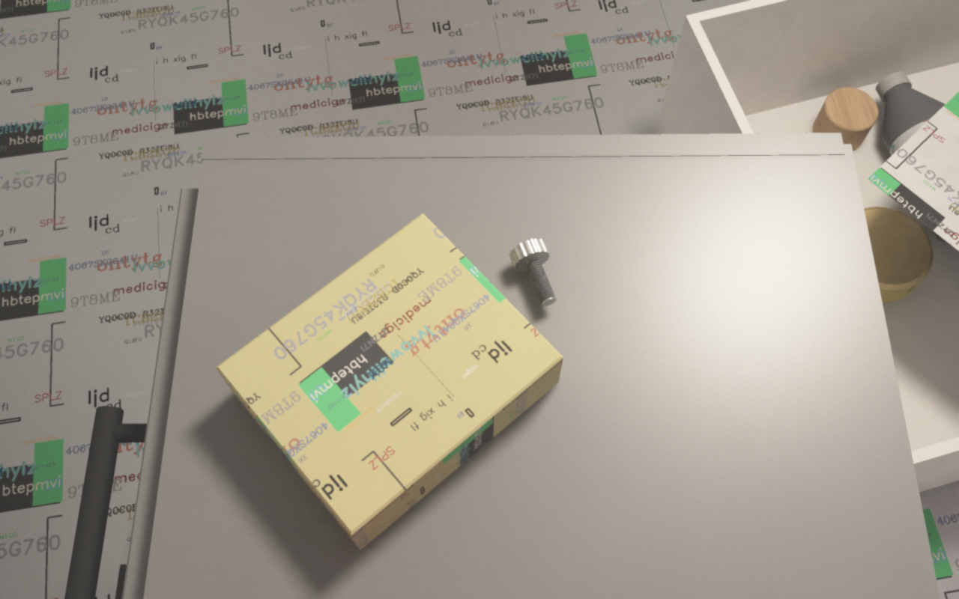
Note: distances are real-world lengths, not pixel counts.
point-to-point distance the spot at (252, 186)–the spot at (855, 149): 72.9 centimetres
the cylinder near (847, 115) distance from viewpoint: 92.3 centimetres
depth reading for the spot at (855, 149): 95.1 centimetres
